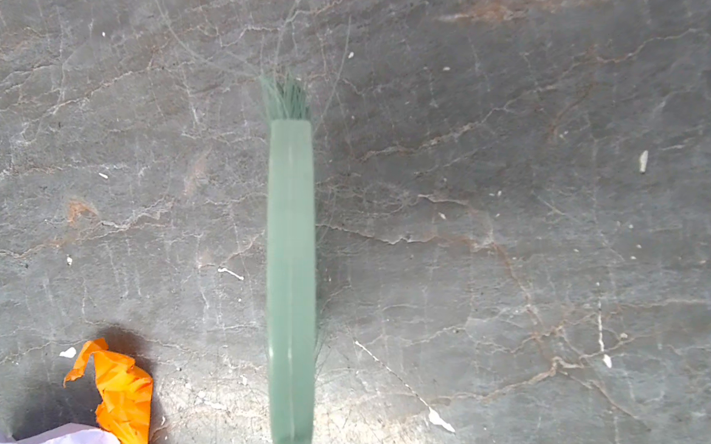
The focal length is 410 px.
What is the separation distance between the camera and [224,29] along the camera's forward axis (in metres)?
0.218

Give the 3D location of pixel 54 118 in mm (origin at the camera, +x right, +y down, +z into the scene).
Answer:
(-175, -57, 219)

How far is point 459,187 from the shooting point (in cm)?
21.7

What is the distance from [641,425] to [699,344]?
0.045 m

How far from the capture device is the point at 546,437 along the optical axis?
0.217 meters

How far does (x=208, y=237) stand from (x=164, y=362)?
0.248ft

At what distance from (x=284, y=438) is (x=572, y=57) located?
21.0 centimetres

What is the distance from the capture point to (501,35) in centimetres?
21.7

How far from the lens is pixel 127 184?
219mm

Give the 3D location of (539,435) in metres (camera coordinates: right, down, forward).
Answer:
(0.093, 0.104, 0.217)

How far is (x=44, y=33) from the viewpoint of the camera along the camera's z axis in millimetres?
219

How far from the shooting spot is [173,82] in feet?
0.717

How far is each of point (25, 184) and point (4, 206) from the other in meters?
0.020

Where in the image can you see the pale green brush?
(292,261)

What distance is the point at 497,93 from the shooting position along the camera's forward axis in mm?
217
